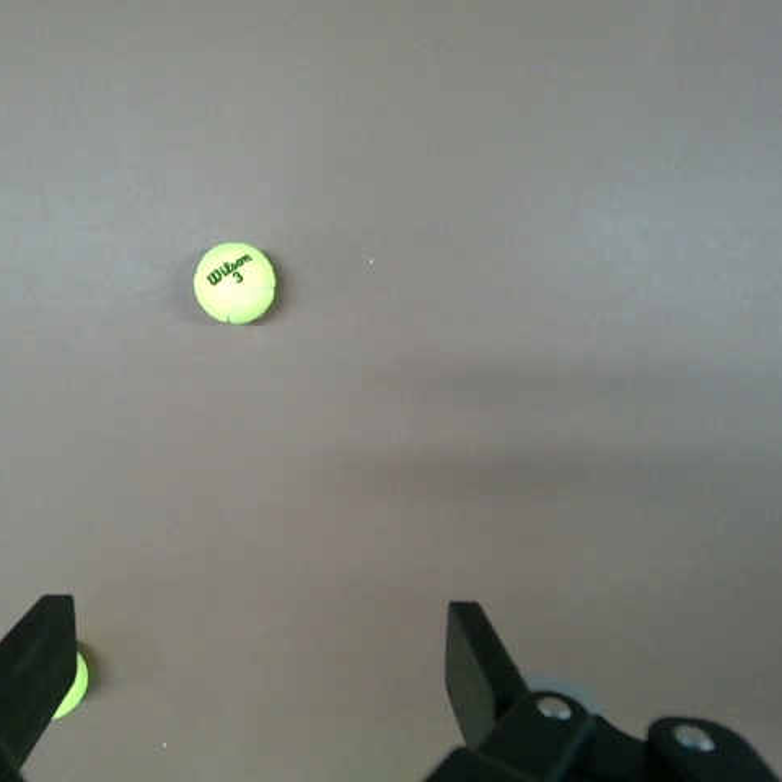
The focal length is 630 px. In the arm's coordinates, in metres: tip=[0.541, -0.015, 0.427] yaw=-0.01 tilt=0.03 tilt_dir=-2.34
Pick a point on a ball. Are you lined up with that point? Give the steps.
Ball: pixel (233, 276)
Where the gripper would land: (301, 412)
Error right in the picture ≈ -0.052 m
Error up in the picture ≈ 0.122 m
Picture right, in the arm's axes = (cos(yaw), sin(yaw)) = (cos(-0.01), sin(-0.01)) = (1.000, -0.010)
Picture up, in the arm's axes = (-sin(yaw), cos(yaw)) = (0.010, 1.000)
Move = error right * picture right + error up * picture up = -0.052 * (1.000, -0.010) + 0.122 * (0.010, 1.000) = (-0.051, 0.123) m
New position = tip + move = (0.541, -0.015) + (-0.051, 0.123) = (0.490, 0.108) m
Distance to move = sqrt((-0.051)^2 + 0.123^2) = 0.133 m
Lined up (within 0.02 m)? 0.133 >= 0.02, so no
